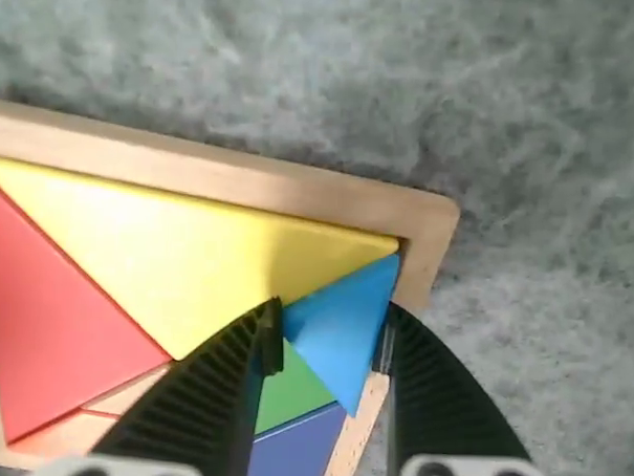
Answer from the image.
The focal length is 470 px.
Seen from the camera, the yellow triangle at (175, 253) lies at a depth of 12 cm.
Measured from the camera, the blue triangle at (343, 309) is 12 cm away.
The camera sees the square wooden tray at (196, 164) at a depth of 11 cm.
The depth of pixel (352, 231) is 12 cm.
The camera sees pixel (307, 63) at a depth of 11 cm.
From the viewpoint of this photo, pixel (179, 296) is 13 cm away.
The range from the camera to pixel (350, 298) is 12 cm.
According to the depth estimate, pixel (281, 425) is 15 cm from the camera.
